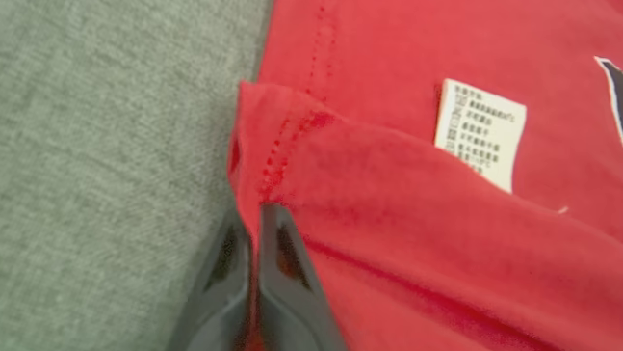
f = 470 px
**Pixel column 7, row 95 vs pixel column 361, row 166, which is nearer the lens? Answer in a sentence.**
The nearer one is pixel column 7, row 95.

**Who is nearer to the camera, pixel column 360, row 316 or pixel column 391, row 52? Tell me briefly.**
Should be pixel column 360, row 316.

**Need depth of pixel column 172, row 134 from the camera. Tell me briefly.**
Approximately 85 millimeters.

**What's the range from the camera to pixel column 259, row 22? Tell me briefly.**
About 103 millimeters from the camera.

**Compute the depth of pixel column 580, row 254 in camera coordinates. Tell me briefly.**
Looks like 130 millimeters.

